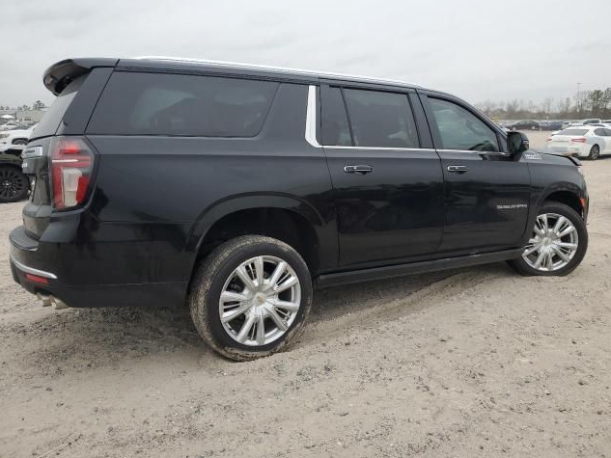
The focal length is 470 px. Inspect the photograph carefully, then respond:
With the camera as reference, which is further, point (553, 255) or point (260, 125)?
point (553, 255)

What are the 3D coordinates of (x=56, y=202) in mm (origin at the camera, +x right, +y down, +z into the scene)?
(-1313, -143, 2485)

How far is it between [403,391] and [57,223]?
6.81ft

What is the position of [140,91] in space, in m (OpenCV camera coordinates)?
(-0.94, -0.79, 2.68)

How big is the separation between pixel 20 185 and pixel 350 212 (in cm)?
980

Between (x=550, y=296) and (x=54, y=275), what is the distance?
3.77 meters

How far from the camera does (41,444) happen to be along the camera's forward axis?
221cm

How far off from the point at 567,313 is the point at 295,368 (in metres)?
2.26

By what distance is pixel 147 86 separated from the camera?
2703 mm

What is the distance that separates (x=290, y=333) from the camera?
10.0 feet

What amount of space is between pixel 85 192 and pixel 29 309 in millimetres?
1974

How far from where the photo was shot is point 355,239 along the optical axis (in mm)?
3274

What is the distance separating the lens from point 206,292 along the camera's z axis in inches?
108

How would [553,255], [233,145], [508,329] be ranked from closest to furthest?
[233,145] < [508,329] < [553,255]

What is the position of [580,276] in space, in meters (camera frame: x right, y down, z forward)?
(2.69, 0.46, 4.62)

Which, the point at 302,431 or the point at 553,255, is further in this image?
the point at 553,255

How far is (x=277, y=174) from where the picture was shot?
9.59 ft

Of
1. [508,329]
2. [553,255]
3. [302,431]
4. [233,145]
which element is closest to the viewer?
[302,431]

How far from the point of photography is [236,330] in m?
3.10

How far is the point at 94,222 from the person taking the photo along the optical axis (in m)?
2.47

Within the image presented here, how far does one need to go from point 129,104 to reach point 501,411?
8.48ft

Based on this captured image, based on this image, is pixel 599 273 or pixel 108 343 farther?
pixel 599 273

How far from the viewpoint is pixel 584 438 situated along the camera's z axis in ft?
7.25
